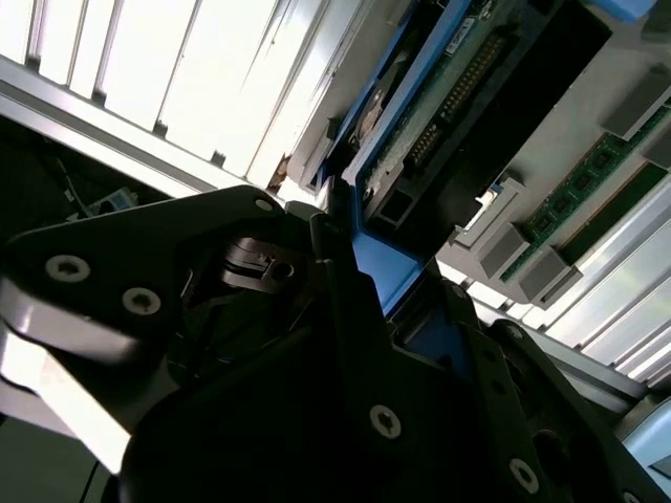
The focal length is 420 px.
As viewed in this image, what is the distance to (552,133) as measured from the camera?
0.812 feet

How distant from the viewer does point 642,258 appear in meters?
0.295

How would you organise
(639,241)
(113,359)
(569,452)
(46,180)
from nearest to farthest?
(113,359)
(569,452)
(639,241)
(46,180)

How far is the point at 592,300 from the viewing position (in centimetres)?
31.4

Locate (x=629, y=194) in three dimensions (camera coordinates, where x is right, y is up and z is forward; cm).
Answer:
(18.5, 3.5, 25.7)

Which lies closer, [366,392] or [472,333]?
[366,392]

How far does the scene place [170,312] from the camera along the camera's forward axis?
0.069 metres

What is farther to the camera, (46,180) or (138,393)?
(46,180)

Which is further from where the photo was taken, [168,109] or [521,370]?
[168,109]

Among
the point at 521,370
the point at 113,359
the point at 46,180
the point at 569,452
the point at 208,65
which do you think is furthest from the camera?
the point at 46,180

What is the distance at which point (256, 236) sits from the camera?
0.107 meters

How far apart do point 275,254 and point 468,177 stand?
0.057 meters

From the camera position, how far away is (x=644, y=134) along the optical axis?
22.0 cm

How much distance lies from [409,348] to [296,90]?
0.600 ft

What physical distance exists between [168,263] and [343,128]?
6.56 inches

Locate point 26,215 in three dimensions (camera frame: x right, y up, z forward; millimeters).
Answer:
(-910, 101, 1214)

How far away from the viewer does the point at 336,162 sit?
21.3cm

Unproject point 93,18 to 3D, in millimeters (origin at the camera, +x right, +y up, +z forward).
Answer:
(-135, 130, 231)

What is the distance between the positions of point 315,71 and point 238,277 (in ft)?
0.574

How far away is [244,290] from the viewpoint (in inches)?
4.20

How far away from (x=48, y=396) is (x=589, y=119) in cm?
28.3

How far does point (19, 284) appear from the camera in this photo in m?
0.061

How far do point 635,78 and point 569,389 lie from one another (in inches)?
8.33
